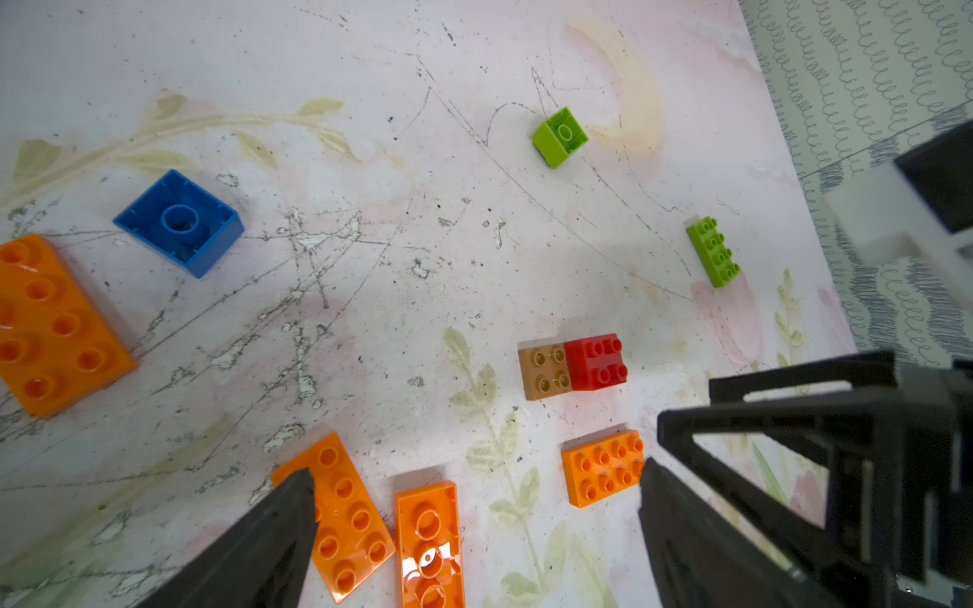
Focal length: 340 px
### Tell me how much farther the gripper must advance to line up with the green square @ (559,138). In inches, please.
Around 9.1 in to go.

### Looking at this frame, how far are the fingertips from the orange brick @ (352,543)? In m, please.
0.106 m.

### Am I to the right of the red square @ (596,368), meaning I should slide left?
no

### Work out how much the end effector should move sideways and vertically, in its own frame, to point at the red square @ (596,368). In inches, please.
You'd move 3.0 in to the right and 2.1 in down.

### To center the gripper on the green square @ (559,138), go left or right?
I'm going with right.

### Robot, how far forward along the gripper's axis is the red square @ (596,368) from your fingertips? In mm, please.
About 118 mm, forward only.

